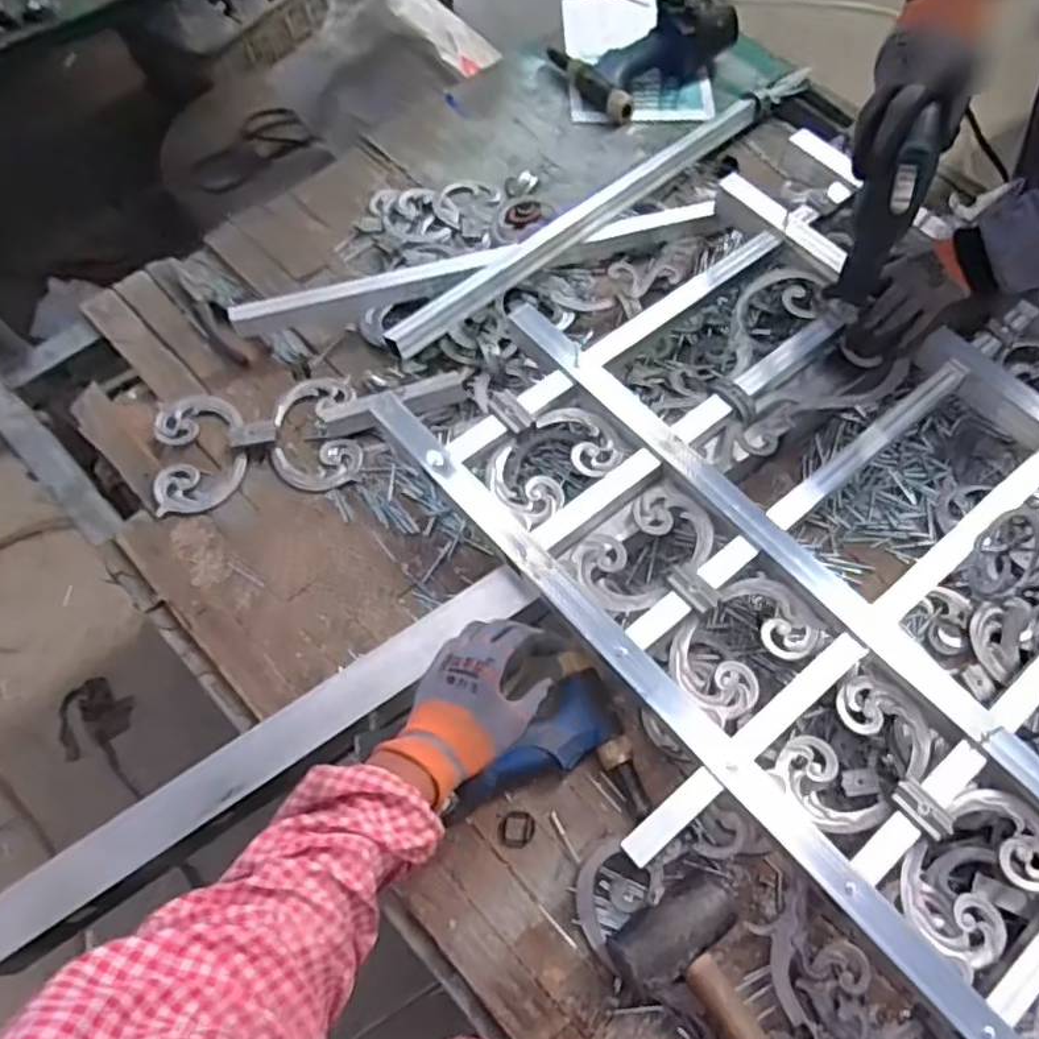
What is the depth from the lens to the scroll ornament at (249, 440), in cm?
84.3
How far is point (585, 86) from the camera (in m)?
1.046
